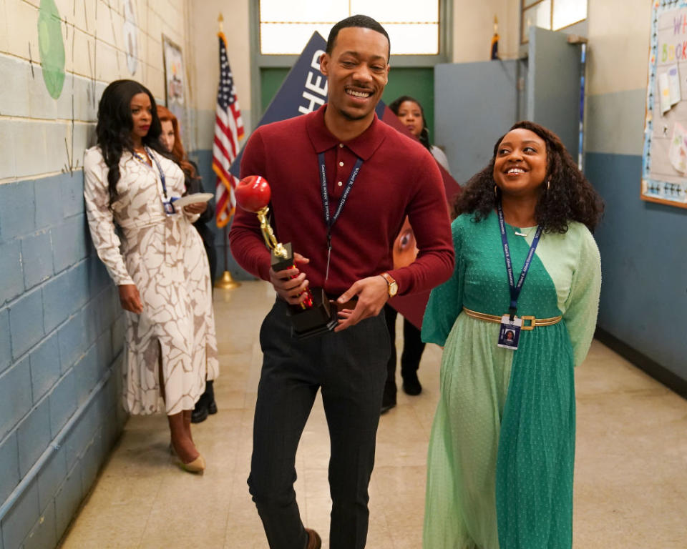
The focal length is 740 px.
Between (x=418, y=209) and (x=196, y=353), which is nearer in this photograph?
(x=418, y=209)

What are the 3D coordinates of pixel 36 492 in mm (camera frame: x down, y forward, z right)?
(660, 2230, -928)

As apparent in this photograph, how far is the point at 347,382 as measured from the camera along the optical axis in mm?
1788

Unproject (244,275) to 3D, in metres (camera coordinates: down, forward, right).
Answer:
(0.01, 7.26, -0.97)

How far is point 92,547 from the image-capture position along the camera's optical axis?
7.96 ft

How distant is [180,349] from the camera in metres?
3.00

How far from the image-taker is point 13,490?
2055mm

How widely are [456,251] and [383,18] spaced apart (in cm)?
539

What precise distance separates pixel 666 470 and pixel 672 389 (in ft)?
3.57

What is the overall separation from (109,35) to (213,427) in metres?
1.85

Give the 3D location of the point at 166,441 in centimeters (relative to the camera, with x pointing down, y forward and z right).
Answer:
(75, 333, -80)

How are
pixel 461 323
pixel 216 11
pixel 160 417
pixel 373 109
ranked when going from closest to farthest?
pixel 373 109, pixel 461 323, pixel 160 417, pixel 216 11

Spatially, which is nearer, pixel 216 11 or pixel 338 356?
pixel 338 356

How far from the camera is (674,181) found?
3920 millimetres

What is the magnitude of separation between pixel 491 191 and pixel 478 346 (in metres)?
0.45

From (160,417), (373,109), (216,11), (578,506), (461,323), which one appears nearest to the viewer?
(373,109)

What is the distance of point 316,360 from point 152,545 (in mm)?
1098

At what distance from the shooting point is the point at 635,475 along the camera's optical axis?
116 inches

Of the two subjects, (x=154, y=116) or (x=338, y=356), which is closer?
(x=338, y=356)

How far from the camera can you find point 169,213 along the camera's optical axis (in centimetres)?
302

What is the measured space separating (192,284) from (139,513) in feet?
3.28

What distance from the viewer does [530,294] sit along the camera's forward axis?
201 centimetres

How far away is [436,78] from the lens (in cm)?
669
